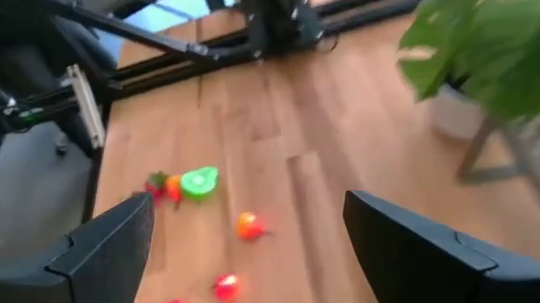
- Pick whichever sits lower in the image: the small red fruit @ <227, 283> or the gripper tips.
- The small red fruit @ <227, 283> is lower in the image.
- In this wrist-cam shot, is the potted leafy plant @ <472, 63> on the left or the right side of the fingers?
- Looks like right.
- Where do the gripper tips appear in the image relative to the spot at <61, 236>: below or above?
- In the image, the gripper tips are above the spot at <61, 236>.
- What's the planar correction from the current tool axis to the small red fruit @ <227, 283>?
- The in-plane displacement from the gripper axis to the small red fruit @ <227, 283> amounts to 0.2 in to the left and 9.1 in down.
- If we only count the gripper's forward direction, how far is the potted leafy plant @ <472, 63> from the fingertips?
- Still 6.9 in.
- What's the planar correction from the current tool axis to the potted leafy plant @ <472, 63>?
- Go 7.4 in to the right and 1.0 in up.
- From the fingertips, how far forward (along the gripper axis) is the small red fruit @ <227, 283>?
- 8.3 in.
